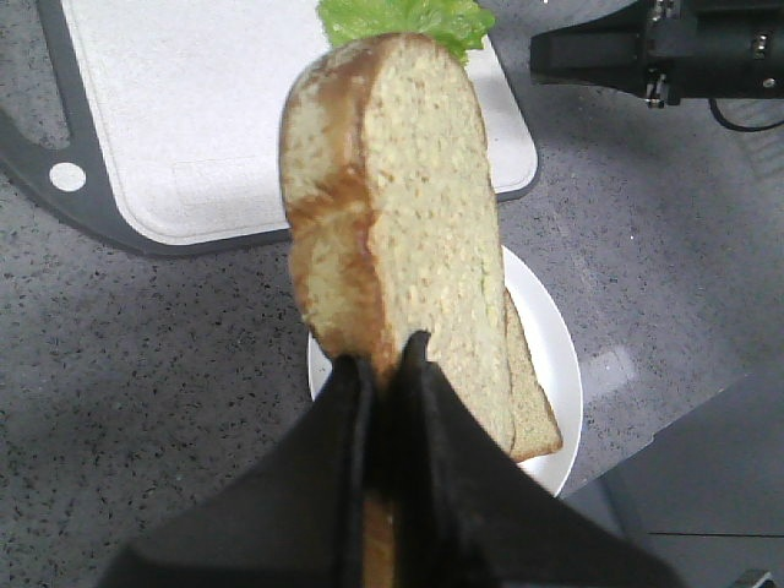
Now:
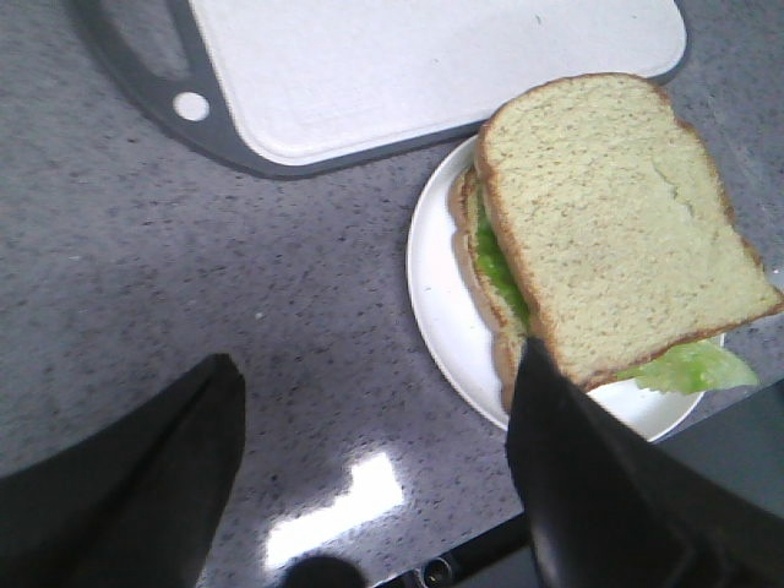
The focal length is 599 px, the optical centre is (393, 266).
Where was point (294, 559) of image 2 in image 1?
out of view
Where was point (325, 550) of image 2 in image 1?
out of view
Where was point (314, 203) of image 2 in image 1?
[192, 285]
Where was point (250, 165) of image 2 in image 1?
[126, 242]
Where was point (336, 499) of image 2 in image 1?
out of view
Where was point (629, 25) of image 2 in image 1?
[491, 145]
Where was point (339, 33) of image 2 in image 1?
[231, 121]
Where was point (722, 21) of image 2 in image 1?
[565, 150]
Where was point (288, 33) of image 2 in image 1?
[178, 115]
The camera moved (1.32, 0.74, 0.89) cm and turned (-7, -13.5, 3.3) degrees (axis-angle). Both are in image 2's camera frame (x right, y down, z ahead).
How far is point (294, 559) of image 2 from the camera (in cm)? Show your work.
Match in image 1: out of view, so can't triangulate
Depth by eye: about 27.7 cm
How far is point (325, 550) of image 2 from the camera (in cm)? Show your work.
Match in image 1: out of view, so can't triangulate
Depth by eye: about 28.1 cm
